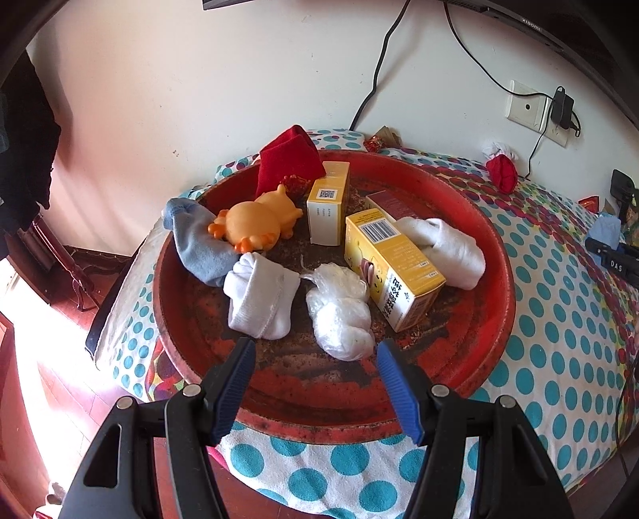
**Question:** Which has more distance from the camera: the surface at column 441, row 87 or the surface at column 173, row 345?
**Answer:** The farther one is the surface at column 441, row 87.

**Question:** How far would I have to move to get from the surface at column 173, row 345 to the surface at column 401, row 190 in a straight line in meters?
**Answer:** Approximately 0.307 m.

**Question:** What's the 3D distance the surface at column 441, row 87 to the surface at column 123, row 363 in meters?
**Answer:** It's about 0.730 m.

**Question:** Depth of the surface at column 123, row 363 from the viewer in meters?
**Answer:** The surface at column 123, row 363 sits about 0.308 m away.

